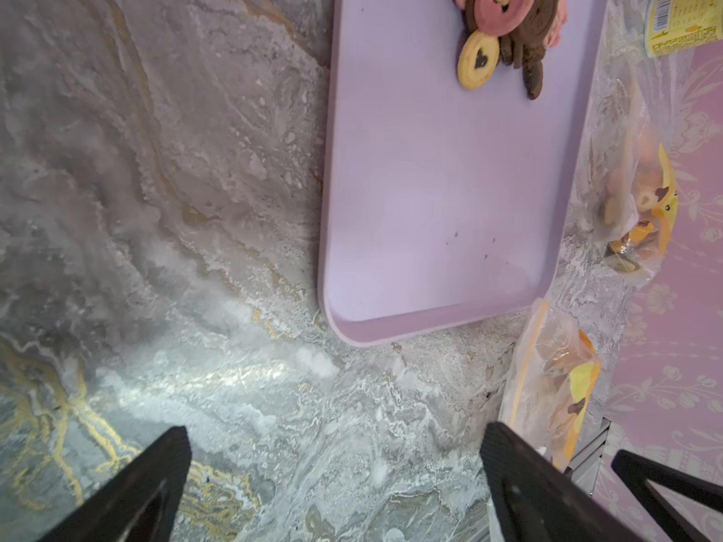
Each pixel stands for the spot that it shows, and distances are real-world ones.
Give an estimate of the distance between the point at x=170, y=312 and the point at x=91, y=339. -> 2.7 centimeters
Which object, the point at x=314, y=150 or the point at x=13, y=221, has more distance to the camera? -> The point at x=314, y=150
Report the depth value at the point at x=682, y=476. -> 18.3 centimeters
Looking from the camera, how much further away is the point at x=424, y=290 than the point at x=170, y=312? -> 9.6 centimeters
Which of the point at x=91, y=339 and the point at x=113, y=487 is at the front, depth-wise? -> The point at x=113, y=487
